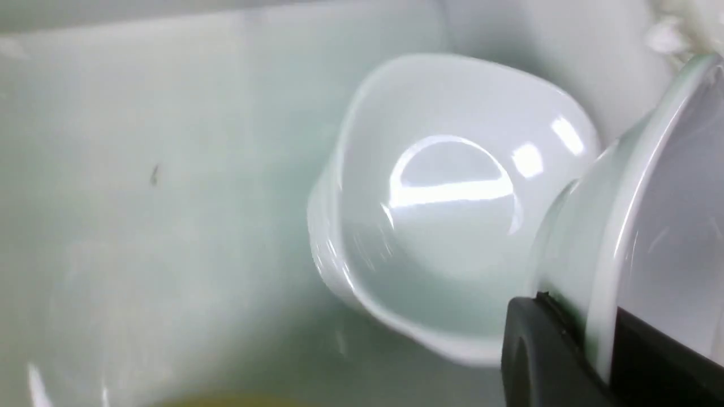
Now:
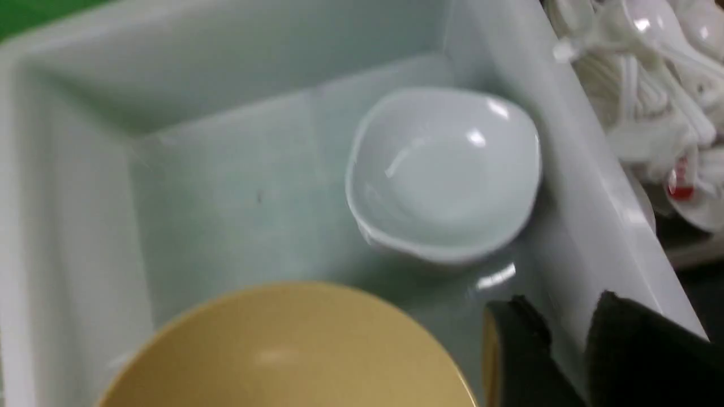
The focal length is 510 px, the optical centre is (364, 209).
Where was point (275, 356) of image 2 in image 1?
out of view
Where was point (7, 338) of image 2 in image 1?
out of view
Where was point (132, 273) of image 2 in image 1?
out of view
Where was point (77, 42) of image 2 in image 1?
out of view
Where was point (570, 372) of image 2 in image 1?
on the gripper
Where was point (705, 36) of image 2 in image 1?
out of view
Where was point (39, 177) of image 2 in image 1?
out of view
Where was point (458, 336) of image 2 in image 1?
out of view
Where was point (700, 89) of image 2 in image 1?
out of view
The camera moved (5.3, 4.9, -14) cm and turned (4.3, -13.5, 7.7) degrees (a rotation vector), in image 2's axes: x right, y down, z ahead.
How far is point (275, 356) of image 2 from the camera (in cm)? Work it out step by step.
Match in image 1: out of view, so can't triangulate
Depth by eye: about 34.5 cm
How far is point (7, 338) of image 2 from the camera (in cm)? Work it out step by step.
Match in image 1: out of view, so can't triangulate
Depth by eye: about 30.0 cm
